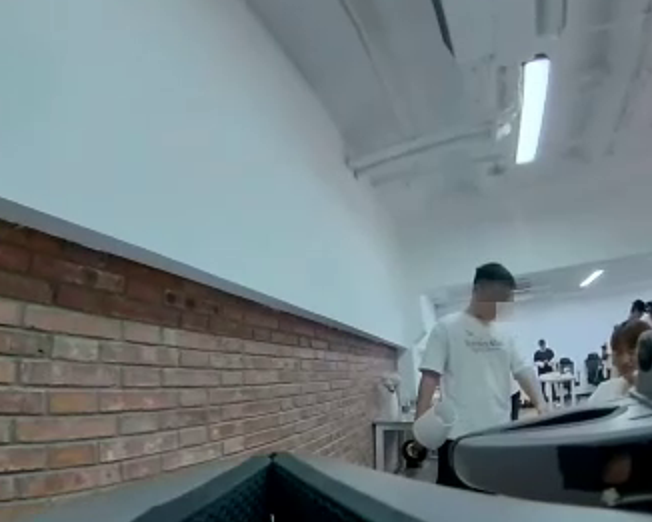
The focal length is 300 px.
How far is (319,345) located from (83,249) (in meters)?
1.261

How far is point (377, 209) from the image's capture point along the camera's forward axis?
3.190 meters

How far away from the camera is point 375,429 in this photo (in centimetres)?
220.6

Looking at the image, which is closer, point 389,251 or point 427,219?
point 389,251

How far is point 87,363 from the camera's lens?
0.503 metres

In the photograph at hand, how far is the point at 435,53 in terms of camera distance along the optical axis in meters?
2.038

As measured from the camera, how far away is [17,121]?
0.359 meters

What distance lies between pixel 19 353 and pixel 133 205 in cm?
39.3

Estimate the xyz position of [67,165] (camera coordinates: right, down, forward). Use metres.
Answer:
(-0.479, -0.208, 0.448)

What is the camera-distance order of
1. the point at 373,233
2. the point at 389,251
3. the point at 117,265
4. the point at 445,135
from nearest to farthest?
the point at 117,265
the point at 445,135
the point at 373,233
the point at 389,251

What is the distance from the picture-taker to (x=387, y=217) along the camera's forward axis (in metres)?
3.710

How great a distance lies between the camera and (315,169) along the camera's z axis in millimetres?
1735

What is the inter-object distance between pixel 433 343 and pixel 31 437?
1529 mm

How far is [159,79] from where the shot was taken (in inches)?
28.79

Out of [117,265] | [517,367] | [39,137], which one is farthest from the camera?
[517,367]

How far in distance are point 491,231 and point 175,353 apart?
3.851 metres

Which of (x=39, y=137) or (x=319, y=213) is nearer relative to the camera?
(x=39, y=137)

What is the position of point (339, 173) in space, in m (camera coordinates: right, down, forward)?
(0.100, -0.630, 2.182)

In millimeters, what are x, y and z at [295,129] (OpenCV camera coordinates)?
(-150, -715, 1599)

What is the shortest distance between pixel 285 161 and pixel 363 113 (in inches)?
59.76

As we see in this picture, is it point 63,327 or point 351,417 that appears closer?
point 63,327

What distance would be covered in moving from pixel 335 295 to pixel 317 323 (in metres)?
0.189

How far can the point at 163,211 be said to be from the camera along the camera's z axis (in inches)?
25.93
